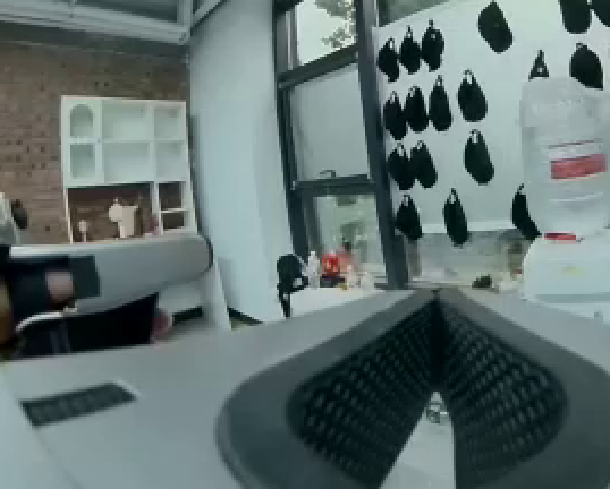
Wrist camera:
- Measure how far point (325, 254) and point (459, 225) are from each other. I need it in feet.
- 3.7 feet
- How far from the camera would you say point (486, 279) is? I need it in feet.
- 4.7 feet
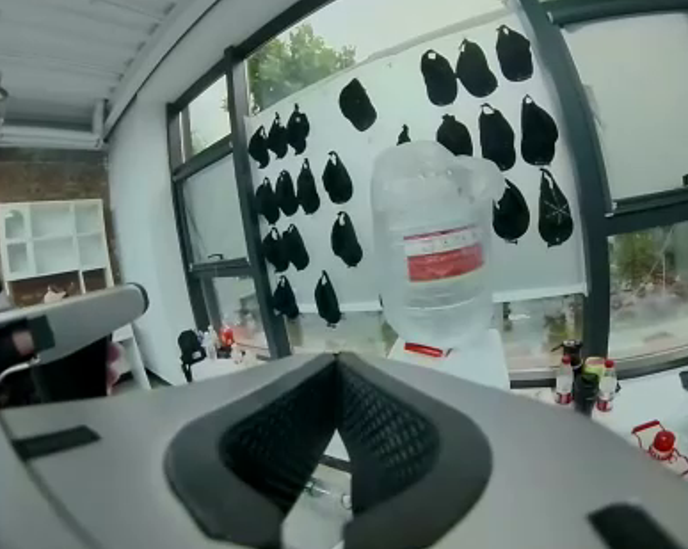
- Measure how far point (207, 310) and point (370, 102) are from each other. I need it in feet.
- 6.8 feet
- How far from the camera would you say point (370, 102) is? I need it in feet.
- 3.5 feet
